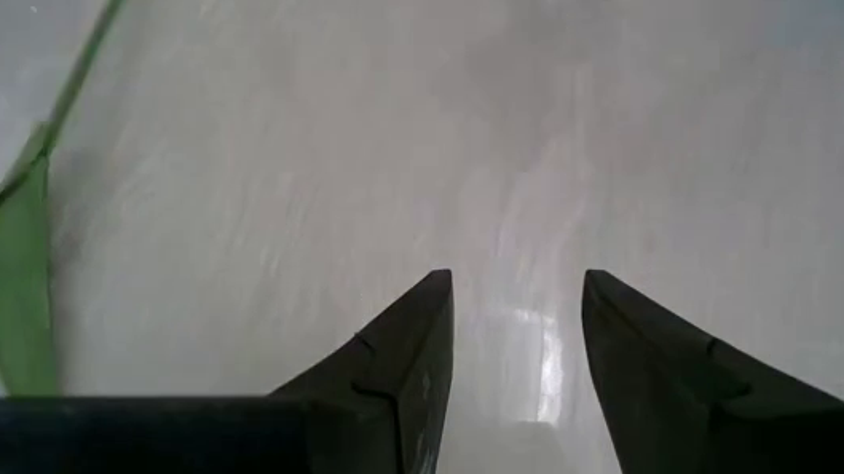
Distance from the claw tips to the green leaf near (11, 230) is estimated at 17 centimeters.
